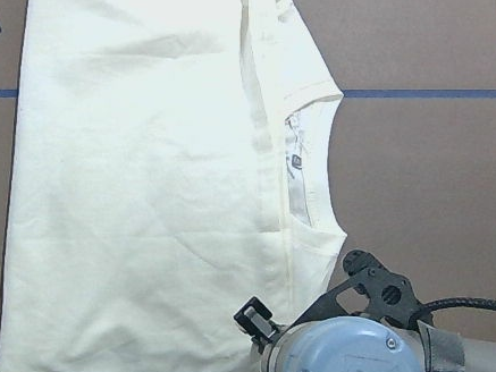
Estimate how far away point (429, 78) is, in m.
0.91
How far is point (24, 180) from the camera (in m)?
0.84
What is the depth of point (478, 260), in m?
0.83
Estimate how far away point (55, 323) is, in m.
0.78
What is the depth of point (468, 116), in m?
0.89
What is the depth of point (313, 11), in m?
0.94
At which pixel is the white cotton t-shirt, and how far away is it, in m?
(173, 126), 0.875 m
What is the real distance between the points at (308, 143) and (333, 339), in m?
0.44
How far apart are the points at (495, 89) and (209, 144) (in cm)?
33.4
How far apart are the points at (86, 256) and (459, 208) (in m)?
0.40
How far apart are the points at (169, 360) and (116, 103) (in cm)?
29.3
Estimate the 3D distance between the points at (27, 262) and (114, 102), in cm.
20.9
